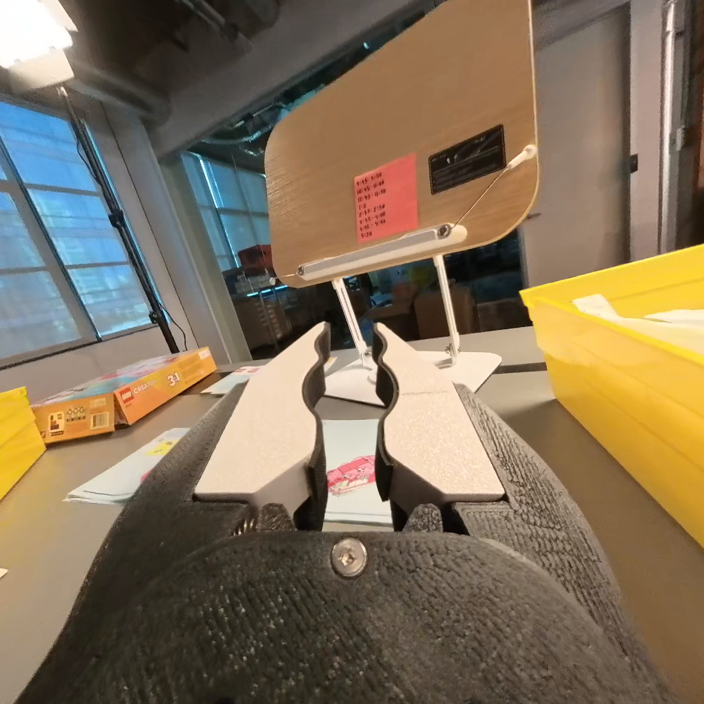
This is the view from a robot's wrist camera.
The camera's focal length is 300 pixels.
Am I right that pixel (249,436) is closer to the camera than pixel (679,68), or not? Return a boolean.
True
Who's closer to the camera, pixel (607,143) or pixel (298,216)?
Pixel (298,216).
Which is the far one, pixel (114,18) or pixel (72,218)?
Pixel (72,218).
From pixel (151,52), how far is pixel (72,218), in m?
1.68 metres.
